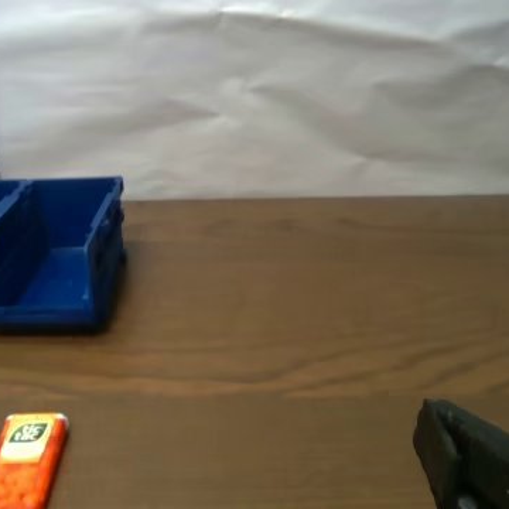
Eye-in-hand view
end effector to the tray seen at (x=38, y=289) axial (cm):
29.3
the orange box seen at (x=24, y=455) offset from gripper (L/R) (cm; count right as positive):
-10.5
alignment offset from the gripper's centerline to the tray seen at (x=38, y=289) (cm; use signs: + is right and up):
(-16.2, -15.7)
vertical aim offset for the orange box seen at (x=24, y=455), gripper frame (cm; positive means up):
-14.9
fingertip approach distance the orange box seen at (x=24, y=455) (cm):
10.2
